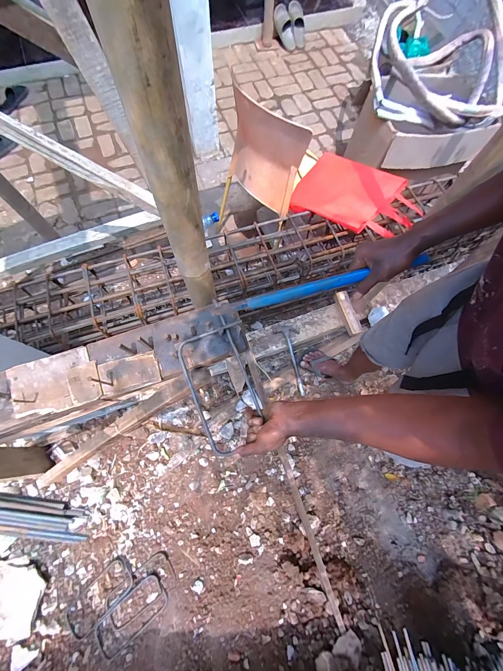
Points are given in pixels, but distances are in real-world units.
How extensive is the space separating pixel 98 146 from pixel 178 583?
2.19m

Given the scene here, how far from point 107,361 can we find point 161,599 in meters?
0.94

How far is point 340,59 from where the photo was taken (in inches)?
79.35

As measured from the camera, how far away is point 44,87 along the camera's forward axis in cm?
182.2

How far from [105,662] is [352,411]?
1.20 m

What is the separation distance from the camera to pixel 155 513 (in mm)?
1100

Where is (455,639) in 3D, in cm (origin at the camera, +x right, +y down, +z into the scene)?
(54.8, 81.7, 75.8)

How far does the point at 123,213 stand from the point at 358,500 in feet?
5.98

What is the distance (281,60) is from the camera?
2.00 metres

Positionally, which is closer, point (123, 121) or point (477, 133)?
point (123, 121)

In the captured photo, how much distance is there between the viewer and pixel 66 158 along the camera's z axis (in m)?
0.74

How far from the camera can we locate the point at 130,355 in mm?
568

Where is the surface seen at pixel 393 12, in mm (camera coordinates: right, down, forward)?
(696, -1585, 1385)

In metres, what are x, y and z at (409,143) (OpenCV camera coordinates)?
(0.723, -0.876, 1.289)

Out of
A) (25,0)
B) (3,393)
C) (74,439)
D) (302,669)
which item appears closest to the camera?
(3,393)

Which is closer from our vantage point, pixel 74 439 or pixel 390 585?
pixel 390 585

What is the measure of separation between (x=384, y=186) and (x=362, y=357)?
2.158ft

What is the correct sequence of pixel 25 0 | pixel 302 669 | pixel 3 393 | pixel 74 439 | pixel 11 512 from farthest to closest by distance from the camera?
pixel 74 439
pixel 302 669
pixel 25 0
pixel 3 393
pixel 11 512

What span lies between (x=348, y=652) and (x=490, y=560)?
519 mm

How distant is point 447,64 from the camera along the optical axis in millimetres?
1442

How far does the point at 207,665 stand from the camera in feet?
2.78

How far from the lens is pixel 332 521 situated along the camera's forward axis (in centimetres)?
104.3
